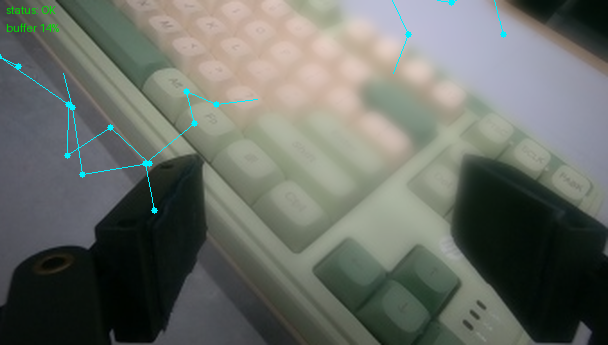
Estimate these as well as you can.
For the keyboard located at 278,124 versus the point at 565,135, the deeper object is the point at 565,135.
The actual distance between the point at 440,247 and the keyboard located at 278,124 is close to 77 millimeters.
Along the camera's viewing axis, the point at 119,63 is 164 millimeters out.
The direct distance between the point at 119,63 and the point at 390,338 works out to 149 millimeters.
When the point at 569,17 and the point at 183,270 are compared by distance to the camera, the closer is the point at 183,270.
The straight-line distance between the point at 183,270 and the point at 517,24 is 404 millimeters.
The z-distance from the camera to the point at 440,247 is 146 millimeters.
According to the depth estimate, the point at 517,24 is 373 millimeters from the camera.
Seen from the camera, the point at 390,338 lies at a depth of 118 millimeters.
